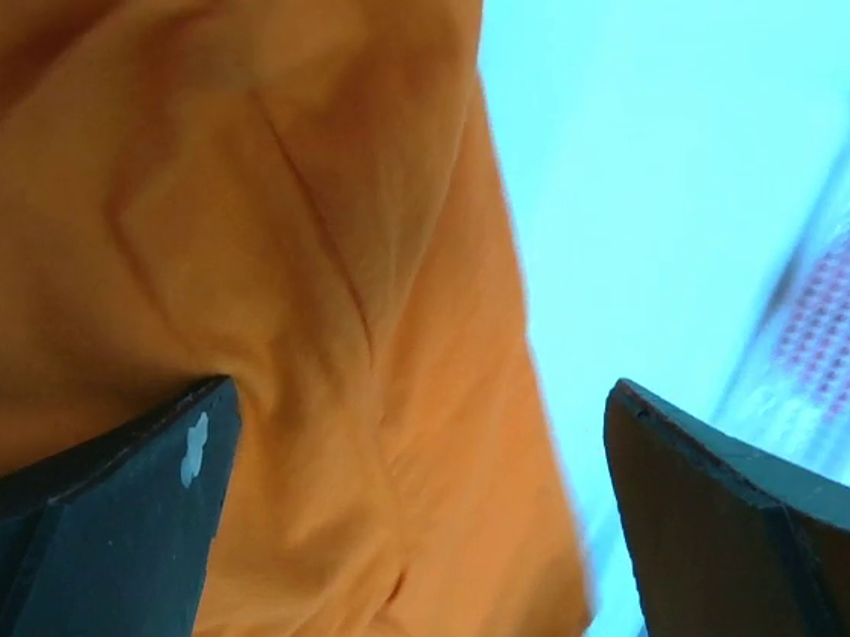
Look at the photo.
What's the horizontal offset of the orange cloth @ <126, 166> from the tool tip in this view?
5.3 cm left.
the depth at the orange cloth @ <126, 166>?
Approximately 12.0 cm.
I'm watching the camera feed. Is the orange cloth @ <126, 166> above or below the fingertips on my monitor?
Above.
